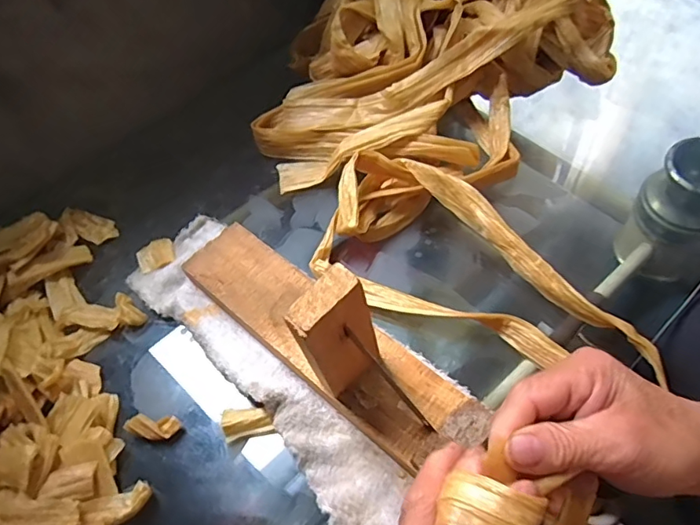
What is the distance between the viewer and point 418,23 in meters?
0.50

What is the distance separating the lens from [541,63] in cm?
52.3

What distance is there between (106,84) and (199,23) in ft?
0.36

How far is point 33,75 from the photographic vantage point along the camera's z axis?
460 mm

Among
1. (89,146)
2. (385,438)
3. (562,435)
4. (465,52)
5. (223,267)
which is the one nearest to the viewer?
(562,435)

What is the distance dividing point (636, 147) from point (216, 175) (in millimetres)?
980

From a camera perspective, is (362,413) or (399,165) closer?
(362,413)

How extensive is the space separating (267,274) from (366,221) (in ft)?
0.30

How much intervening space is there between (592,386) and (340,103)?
351 mm

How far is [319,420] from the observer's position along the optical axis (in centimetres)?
35.9

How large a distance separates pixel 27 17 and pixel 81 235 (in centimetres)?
18.1

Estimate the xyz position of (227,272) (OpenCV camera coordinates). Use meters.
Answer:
(-0.096, 0.008, 0.416)

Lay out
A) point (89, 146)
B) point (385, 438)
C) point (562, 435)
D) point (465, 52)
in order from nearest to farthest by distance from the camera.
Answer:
point (562, 435) < point (385, 438) < point (465, 52) < point (89, 146)

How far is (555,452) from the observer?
0.25m

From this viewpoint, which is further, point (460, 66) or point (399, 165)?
point (460, 66)

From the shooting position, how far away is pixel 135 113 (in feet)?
1.79

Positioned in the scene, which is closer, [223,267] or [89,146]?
[223,267]

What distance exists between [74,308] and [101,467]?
14.0cm

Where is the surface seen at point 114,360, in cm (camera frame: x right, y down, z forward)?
(-18.2, 7.6, 41.2)

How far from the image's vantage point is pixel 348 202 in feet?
1.39

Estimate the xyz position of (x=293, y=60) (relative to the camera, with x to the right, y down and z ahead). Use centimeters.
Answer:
(-6.1, -22.1, 57.6)

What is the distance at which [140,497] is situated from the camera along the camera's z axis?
1.107ft

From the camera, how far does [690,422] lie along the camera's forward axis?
25.8 cm
